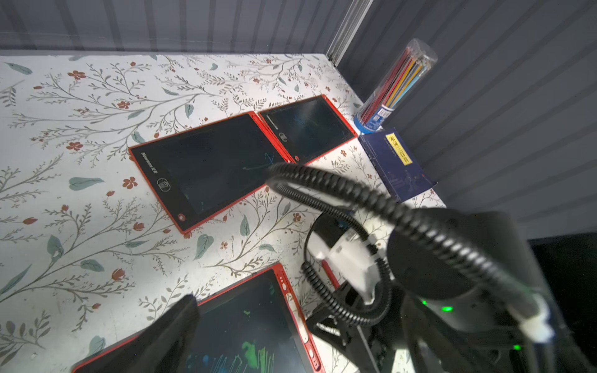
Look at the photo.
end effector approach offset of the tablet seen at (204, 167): 0.239m
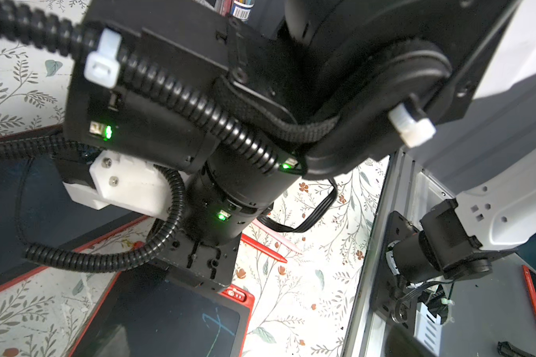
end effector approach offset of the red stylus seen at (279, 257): 0.206m
